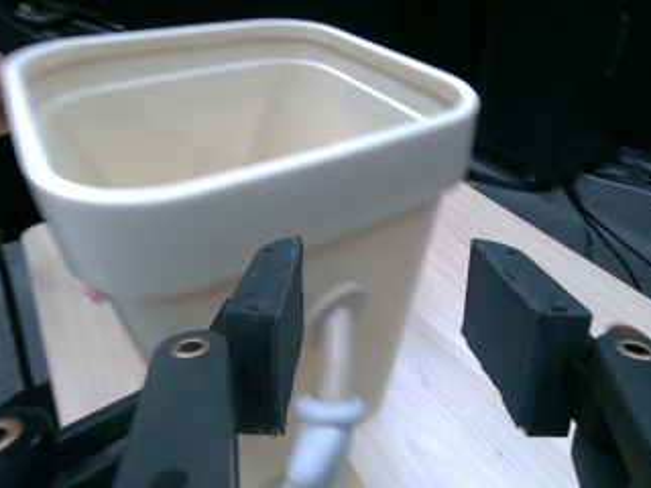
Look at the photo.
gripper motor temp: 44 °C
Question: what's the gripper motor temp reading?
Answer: The gripper motor is at 44 °C.

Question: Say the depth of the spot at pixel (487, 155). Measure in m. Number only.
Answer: 1.913

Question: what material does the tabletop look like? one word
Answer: Wood

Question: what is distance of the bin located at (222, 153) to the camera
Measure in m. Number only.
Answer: 0.300

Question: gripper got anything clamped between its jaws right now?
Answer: No, the jaws are open and nothing is clamped between them.

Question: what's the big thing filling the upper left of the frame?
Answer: A cream plastic bin

